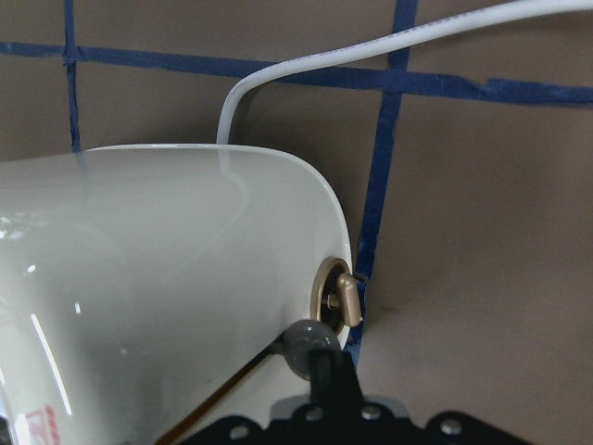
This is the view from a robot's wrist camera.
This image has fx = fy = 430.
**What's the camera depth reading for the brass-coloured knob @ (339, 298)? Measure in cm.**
19.5 centimeters

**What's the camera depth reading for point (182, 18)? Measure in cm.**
25.6 centimeters

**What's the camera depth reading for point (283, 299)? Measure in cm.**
16.6 centimeters

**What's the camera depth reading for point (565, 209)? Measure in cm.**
18.4 centimeters

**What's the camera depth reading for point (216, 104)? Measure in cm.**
25.9 centimeters

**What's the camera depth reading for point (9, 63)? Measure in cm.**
34.6 centimeters

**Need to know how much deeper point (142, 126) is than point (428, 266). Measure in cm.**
7.2 centimeters

